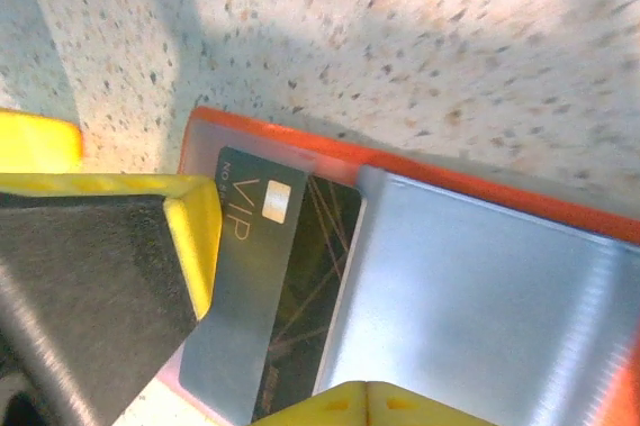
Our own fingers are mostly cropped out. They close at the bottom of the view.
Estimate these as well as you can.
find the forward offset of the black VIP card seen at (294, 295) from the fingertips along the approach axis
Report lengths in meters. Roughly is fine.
0.04
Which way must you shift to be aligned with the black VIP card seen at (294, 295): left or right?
left
